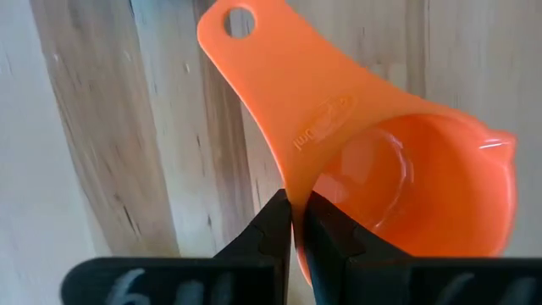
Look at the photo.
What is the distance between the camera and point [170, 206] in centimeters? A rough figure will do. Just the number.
15

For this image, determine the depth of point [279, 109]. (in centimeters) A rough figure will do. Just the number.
9

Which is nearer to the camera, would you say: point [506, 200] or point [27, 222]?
point [506, 200]

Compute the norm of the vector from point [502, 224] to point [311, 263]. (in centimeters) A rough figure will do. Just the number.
8

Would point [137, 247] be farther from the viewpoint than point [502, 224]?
Yes.

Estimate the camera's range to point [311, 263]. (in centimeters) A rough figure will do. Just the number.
9

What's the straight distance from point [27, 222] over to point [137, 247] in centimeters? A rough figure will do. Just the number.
6

